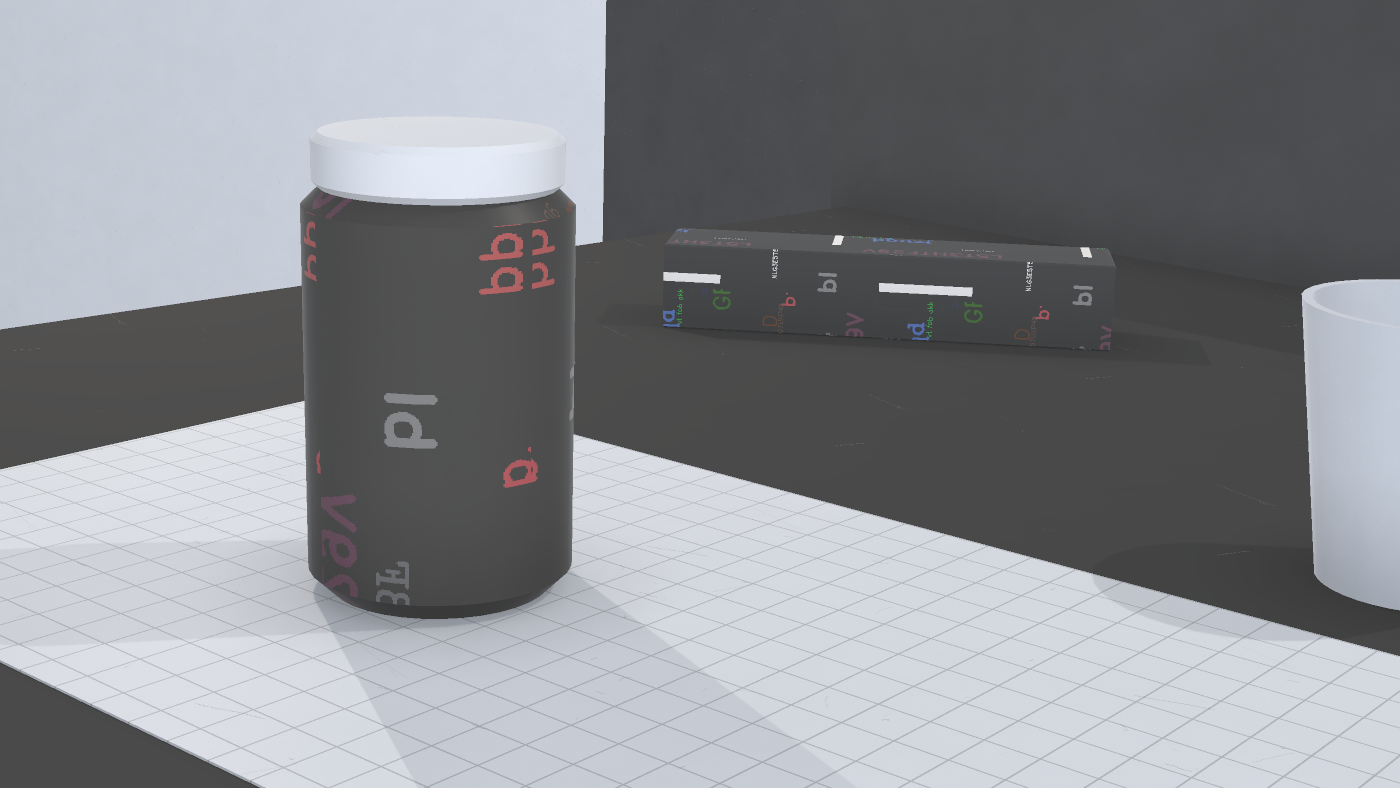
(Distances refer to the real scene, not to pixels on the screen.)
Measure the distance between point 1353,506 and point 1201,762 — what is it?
0.448 feet

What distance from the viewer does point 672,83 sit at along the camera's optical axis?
7.195 feet

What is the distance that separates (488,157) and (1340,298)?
26.7 centimetres

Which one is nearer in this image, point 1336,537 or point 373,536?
point 373,536

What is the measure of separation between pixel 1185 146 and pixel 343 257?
65.8cm

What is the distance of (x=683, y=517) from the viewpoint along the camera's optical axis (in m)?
0.642

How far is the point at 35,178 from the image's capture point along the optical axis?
12.504ft

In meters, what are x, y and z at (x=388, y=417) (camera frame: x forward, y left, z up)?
(0.531, 0.082, -0.006)

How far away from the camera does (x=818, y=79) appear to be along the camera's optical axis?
2.043 metres

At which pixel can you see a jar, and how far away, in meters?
(438, 363), 0.526 meters

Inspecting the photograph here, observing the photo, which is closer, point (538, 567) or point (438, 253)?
point (438, 253)

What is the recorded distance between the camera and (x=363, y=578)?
545mm

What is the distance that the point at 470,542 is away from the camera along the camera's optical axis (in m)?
0.540

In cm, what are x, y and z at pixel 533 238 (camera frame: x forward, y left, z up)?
(53.0, 4.4, 4.1)

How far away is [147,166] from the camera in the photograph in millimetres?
3714

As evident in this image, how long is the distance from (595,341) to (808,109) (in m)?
1.220

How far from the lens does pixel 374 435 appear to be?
533mm

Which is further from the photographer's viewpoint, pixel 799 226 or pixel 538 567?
pixel 799 226
